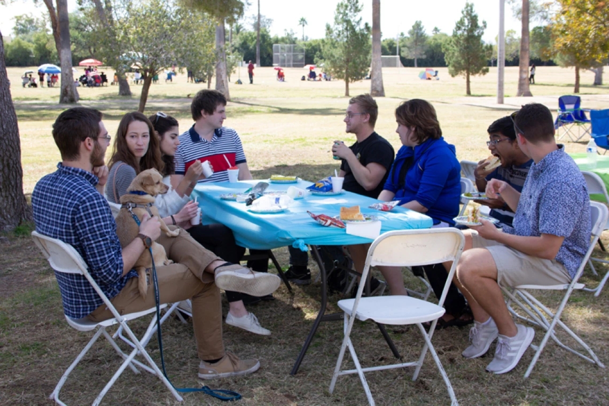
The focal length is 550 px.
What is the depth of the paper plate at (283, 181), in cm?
449.6
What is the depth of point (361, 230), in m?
2.812
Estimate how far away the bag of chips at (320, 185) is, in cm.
394.9
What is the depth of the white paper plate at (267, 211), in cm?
329.1
